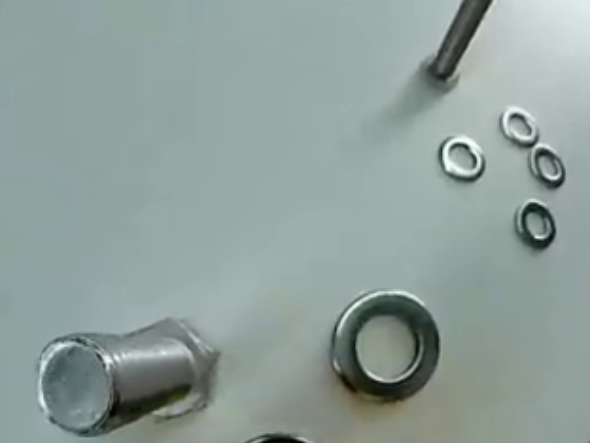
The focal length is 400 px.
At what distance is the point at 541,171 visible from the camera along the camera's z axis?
0.482 feet

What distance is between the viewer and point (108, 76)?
0.514 feet

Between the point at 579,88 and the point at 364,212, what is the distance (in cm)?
14.9

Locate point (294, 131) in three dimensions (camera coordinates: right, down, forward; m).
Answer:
(0.000, -0.034, 0.148)

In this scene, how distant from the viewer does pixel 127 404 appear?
62mm

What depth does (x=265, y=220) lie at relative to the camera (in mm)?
137

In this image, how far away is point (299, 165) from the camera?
143 mm

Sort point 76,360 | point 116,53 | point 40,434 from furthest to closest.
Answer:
point 116,53, point 40,434, point 76,360

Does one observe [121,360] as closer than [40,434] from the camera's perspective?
Yes

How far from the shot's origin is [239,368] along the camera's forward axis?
121 mm

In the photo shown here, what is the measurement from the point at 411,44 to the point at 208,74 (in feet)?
0.29

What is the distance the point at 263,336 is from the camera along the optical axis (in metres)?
0.12

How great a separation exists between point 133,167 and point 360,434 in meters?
0.12

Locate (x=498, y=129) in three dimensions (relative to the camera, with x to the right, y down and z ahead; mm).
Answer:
(86, -42, 152)

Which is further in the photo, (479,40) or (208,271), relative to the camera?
(479,40)

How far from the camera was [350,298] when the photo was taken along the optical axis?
0.424ft

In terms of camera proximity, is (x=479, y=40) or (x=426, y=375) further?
(x=479, y=40)

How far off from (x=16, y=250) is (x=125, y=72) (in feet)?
0.29

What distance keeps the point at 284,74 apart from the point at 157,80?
2.06 inches

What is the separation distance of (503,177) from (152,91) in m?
0.14

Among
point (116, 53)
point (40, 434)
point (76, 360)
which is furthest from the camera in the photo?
point (116, 53)

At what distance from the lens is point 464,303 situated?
0.424 ft

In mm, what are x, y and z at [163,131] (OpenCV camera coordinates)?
(-50, -36, 147)
